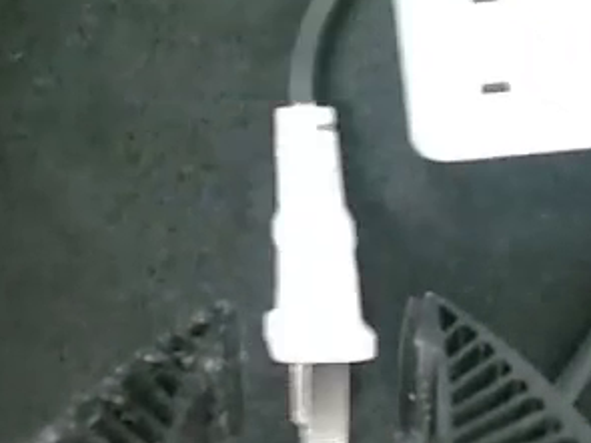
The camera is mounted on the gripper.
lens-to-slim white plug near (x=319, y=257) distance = 0.132 meters
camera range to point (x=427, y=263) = 0.145 meters
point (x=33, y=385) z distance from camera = 0.155 meters
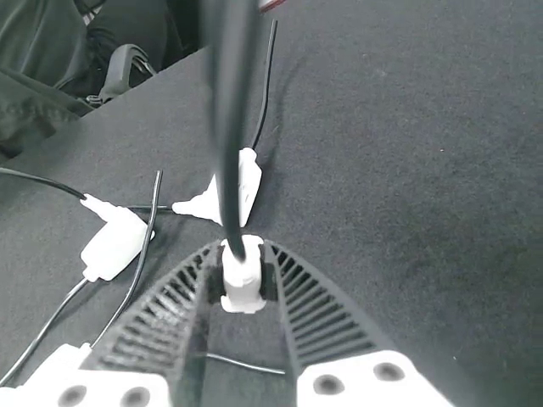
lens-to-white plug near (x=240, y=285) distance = 0.119 meters
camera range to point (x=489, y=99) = 0.236 meters
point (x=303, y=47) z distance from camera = 0.329 meters
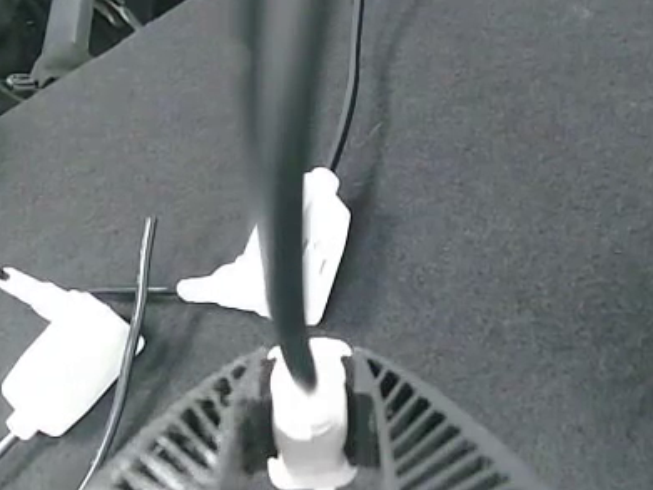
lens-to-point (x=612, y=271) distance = 0.216 meters
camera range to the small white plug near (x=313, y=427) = 0.118 meters
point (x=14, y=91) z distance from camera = 0.526 meters
